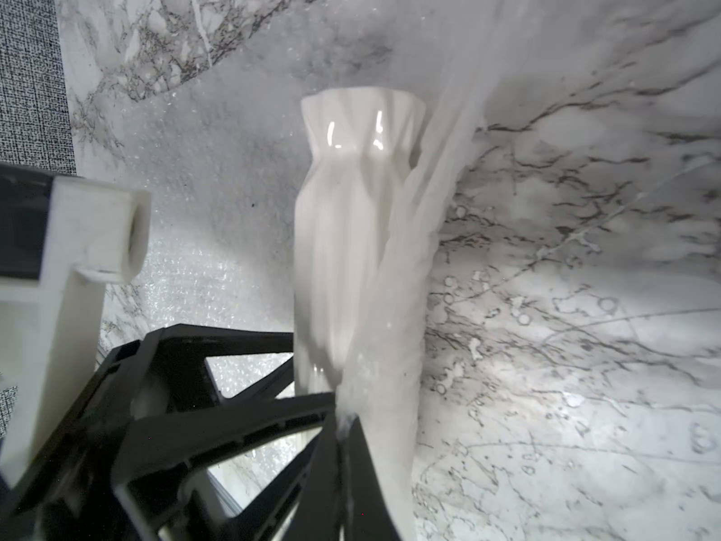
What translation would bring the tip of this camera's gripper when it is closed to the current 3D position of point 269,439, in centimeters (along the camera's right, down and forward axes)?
(-2.7, 0.7, 1.1)

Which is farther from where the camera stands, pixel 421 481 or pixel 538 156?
pixel 421 481

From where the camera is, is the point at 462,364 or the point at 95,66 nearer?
the point at 462,364

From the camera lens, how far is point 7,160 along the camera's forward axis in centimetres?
41.6

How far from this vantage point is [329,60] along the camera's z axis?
0.562 feet

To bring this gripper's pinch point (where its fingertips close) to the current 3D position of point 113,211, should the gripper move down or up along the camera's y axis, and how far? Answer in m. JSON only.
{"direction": "up", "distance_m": 0.065}

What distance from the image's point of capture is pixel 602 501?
136 mm

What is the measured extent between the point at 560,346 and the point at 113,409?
17.5cm

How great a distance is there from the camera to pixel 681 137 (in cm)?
10.5

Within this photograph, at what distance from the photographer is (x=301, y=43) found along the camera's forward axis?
0.18 meters

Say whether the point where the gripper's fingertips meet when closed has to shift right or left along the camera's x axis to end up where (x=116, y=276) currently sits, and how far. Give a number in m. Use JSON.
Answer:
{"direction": "left", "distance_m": 0.069}

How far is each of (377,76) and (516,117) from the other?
0.07 meters

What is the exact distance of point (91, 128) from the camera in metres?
0.39

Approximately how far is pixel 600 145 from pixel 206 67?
266 millimetres

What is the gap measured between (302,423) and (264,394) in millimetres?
57

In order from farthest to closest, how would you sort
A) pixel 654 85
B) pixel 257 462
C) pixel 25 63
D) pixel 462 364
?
pixel 25 63 > pixel 257 462 > pixel 462 364 > pixel 654 85

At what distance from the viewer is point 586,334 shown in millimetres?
128

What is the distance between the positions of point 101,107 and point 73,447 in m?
0.44

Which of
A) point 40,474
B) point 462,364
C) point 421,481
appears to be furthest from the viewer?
point 421,481

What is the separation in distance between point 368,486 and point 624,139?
0.14m

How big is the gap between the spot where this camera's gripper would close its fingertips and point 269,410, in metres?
0.03

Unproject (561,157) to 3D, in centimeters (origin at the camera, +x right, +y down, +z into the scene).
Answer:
(7.8, -4.2, 12.3)

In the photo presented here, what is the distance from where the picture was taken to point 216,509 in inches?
3.92

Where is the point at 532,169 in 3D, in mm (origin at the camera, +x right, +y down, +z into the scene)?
(71, -39, 129)

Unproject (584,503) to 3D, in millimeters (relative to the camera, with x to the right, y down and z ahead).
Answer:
(96, 94, 140)

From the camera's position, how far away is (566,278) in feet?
0.42

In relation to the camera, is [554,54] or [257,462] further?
[257,462]
